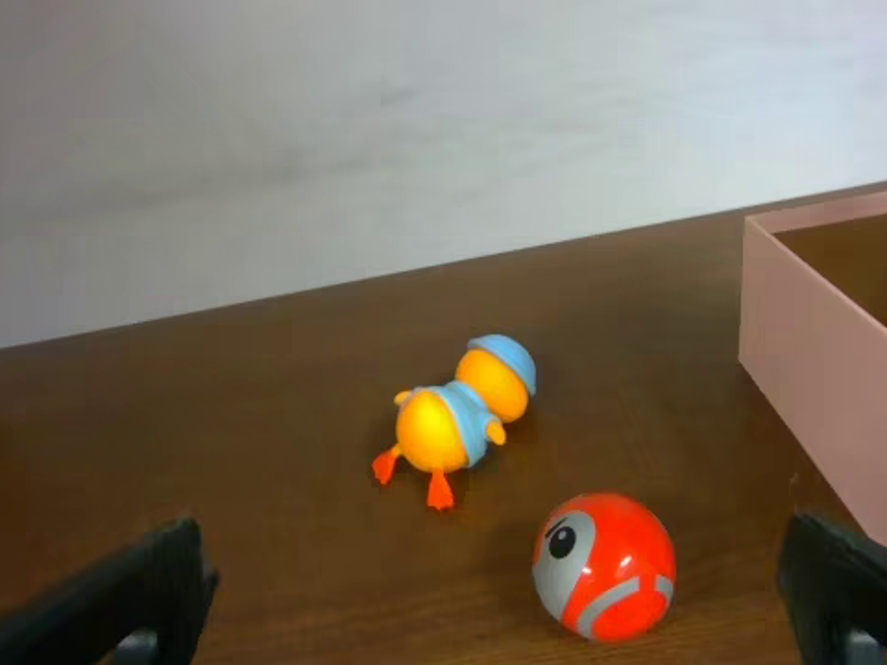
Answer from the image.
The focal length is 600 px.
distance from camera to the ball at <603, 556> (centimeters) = 23
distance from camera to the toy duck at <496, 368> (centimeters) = 37
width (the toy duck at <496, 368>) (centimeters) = 5
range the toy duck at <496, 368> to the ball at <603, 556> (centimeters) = 17
